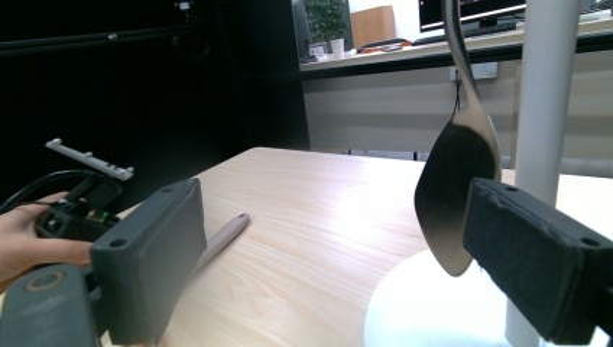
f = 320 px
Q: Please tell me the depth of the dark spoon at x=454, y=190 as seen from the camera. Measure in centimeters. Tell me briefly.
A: It's 16.4 cm away.
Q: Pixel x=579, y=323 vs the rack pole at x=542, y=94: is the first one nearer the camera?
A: Yes
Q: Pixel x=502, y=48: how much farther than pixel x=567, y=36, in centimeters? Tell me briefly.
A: 75.5 cm.
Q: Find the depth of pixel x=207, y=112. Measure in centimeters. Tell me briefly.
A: Roughly 158.7 cm from the viewpoint.
